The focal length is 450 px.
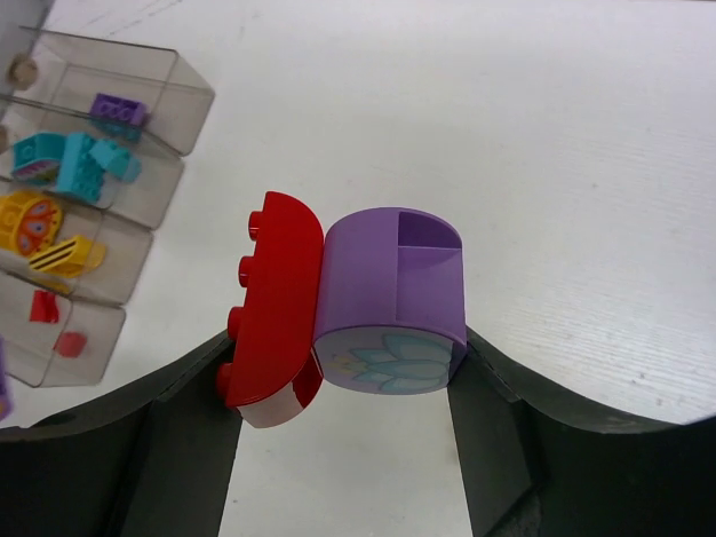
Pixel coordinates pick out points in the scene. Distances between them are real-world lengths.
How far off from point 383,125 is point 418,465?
0.900ft

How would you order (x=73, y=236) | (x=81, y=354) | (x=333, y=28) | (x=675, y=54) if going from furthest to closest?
(x=73, y=236) > (x=333, y=28) > (x=81, y=354) > (x=675, y=54)

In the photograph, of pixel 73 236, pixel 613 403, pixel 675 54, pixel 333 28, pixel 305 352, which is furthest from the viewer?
pixel 73 236

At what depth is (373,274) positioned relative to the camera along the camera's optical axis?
10.9 cm

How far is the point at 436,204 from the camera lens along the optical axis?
361 millimetres

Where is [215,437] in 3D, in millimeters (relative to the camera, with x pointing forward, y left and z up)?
(111, 35, -42)

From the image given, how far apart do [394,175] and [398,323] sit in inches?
11.42

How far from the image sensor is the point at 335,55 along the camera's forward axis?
42.0cm

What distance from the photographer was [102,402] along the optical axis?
8.5 centimetres

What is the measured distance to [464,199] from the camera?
355 mm

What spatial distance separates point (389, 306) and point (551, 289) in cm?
25.6

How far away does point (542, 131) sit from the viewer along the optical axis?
1.142ft

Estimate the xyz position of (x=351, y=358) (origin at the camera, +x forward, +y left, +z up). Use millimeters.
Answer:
(120, 2, -24)

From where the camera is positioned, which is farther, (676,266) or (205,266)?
(205,266)

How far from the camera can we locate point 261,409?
4.33 inches

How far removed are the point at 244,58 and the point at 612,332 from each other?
0.411m

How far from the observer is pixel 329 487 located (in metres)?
0.339

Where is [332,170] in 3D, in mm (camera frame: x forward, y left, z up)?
(396, 22, 86)

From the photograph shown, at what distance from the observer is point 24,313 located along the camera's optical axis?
466mm

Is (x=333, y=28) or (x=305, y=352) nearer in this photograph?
(x=305, y=352)

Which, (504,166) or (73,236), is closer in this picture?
(504,166)

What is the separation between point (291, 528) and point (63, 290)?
32.0 centimetres

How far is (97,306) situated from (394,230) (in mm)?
377
